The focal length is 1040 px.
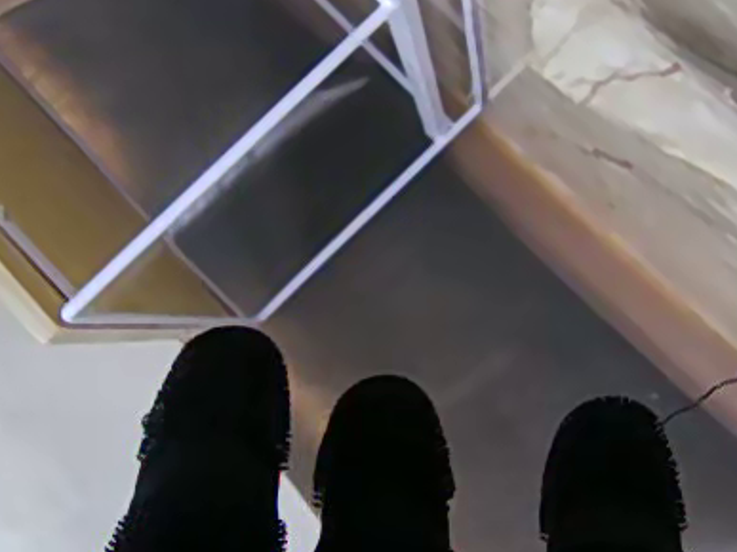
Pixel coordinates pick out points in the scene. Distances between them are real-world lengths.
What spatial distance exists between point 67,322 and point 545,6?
0.576 ft

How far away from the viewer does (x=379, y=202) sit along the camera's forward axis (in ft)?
1.92

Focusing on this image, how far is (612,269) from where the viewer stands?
0.54 metres

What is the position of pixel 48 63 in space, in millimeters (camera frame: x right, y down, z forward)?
(-229, -153, 745)

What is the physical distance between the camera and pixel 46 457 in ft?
1.96

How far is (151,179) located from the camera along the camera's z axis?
686mm

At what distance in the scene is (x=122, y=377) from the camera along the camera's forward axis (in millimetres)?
599

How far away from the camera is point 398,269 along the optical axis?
0.57 m

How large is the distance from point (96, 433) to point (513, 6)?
379 millimetres

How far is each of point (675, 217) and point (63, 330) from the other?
22.8cm

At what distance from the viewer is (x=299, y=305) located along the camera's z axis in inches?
23.02

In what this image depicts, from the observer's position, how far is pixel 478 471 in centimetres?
53.3

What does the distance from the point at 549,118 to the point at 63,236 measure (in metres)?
0.21

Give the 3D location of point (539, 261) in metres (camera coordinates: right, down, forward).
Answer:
(0.091, -0.008, 0.551)

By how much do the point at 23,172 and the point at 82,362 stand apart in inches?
8.29

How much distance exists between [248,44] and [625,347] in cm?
33.6

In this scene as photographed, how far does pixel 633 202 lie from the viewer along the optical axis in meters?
0.44

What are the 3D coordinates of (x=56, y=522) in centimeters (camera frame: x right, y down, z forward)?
(-17.1, 13.4, 58.5)
